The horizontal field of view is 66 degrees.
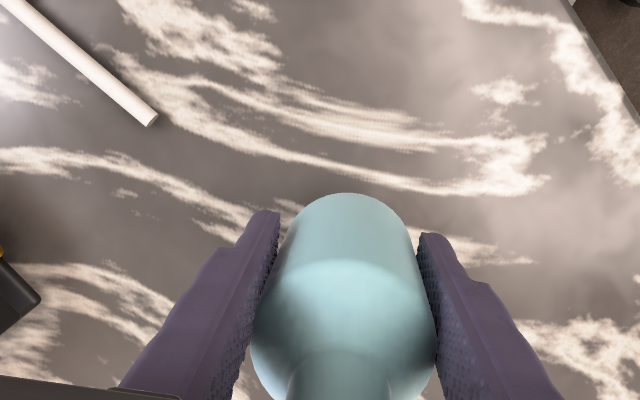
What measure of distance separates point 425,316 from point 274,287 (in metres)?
0.046

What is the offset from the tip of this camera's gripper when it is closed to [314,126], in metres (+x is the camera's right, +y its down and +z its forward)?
(-0.014, -0.060, 0.057)

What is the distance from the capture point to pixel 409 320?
14.3cm

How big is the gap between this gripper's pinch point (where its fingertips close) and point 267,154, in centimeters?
8.7

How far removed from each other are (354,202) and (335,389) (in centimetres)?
10.1

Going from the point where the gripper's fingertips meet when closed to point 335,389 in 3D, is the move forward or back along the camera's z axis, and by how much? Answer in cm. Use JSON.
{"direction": "back", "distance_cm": 9.2}

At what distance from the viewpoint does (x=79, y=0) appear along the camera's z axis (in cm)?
25.2

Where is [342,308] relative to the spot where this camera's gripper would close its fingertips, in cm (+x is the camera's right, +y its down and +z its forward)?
(-0.5, 1.0, -6.9)

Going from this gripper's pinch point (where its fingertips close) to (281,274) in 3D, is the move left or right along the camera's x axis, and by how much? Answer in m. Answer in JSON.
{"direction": "left", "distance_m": 0.023}

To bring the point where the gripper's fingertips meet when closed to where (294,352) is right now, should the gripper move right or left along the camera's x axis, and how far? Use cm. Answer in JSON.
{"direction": "left", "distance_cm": 1.8}

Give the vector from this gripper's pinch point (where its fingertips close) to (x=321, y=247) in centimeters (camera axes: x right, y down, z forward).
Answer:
(-1.1, -0.5, -4.8)

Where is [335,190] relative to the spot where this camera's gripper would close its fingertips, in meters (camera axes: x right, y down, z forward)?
(-0.003, -0.026, 0.066)

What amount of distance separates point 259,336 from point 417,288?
5.1 cm

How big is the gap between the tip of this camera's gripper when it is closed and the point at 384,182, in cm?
7.4

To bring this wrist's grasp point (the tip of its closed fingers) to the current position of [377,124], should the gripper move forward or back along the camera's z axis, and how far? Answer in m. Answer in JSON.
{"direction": "forward", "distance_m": 0.055}

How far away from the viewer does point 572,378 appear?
0.977ft

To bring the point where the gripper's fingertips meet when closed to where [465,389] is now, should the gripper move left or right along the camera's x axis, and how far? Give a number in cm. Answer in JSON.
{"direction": "right", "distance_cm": 2.5}

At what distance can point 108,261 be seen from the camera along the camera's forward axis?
0.957ft

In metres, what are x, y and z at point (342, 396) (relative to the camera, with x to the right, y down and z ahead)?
(0.005, 0.045, 0.112)

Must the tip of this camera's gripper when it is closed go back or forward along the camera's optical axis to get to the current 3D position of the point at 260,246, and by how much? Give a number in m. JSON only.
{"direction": "back", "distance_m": 0.041}
